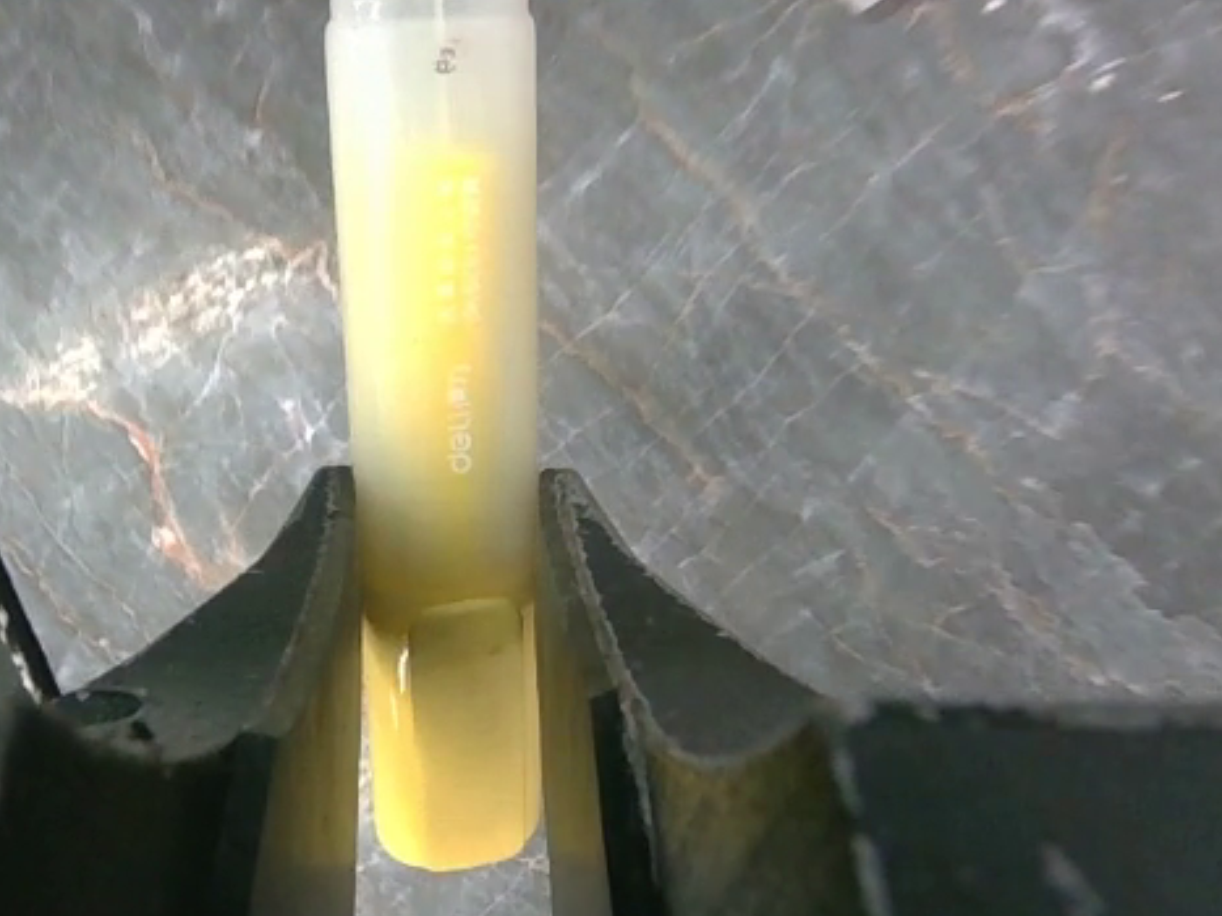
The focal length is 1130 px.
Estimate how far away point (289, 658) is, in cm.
8.5
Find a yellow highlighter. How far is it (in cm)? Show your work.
Location: (430, 43)
Edge pixels: (353, 425), (536, 424)
Span in pixels = √((536 - 353)² + (425 - 424)²) = 183 px
Actual span ≈ 2.1 cm
Distance from the camera = focal length × actual span / span in pixels = 1130 × 2.1 / 183 = 13.0 cm
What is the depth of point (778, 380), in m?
0.28
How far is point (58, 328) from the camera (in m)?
0.30
